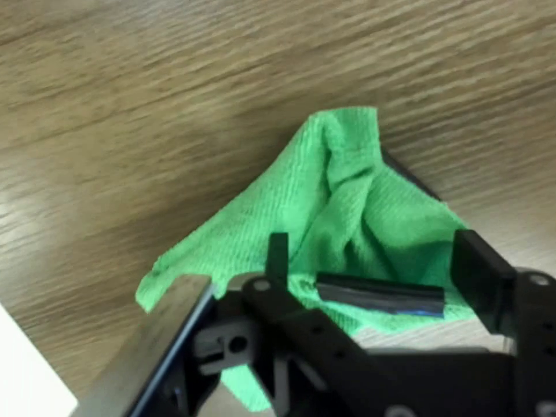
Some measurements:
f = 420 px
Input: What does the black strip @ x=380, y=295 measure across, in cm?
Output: 1.1 centimetres
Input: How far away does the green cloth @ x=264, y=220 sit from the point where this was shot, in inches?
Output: 6.5 inches
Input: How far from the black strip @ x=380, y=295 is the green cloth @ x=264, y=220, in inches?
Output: 2.0 inches
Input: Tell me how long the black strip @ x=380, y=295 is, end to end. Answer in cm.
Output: 4.6 centimetres
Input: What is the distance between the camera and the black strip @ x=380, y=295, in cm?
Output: 15.4 centimetres
